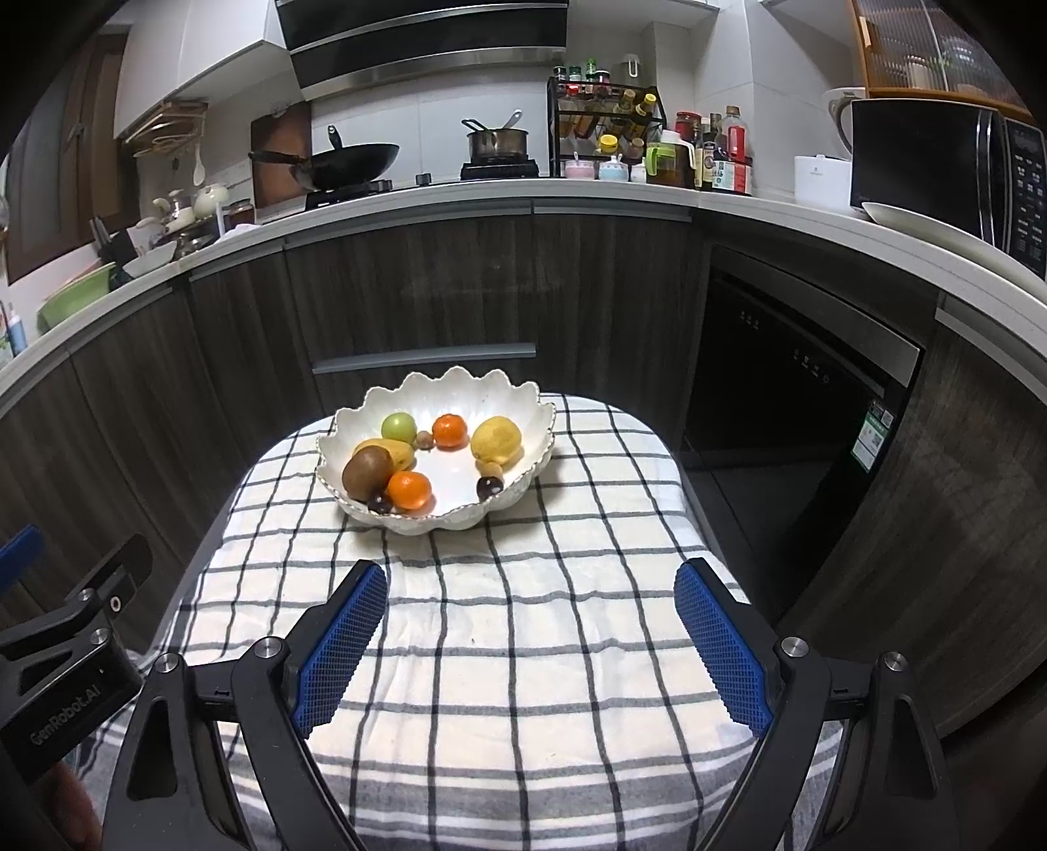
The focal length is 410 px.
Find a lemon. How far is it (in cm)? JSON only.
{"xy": [496, 441], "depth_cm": 45.4}
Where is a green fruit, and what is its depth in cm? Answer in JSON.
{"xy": [398, 427], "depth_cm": 49.4}
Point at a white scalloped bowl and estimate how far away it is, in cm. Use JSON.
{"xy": [463, 394], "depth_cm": 56.4}
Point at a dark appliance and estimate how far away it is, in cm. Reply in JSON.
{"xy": [801, 382], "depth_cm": 52.0}
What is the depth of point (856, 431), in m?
0.400
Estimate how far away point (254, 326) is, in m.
0.848
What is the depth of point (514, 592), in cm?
35.1
